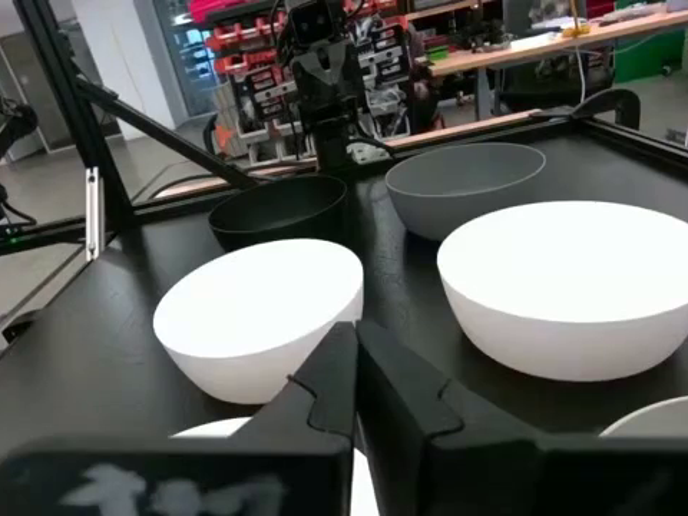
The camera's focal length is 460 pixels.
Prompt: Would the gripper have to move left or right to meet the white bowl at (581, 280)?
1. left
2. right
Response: 2

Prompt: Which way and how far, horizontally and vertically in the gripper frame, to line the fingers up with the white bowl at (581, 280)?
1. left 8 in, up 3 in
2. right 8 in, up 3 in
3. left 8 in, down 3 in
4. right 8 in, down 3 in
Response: 4

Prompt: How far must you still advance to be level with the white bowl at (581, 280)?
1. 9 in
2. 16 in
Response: 1

